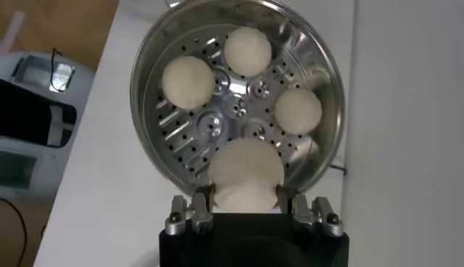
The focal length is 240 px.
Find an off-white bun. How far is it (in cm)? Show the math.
Position in the image: (187, 73)
Edge pixels: (188, 56), (188, 109)
Span in pixels = 109 − 56 = 53 px
True span ≈ 7.6 cm
Distance = focal length × true span ÷ span in pixels = 240 × 7.6 ÷ 53 = 34.4 cm
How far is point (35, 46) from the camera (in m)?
1.16
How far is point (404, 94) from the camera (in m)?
0.47
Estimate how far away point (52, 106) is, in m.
0.88
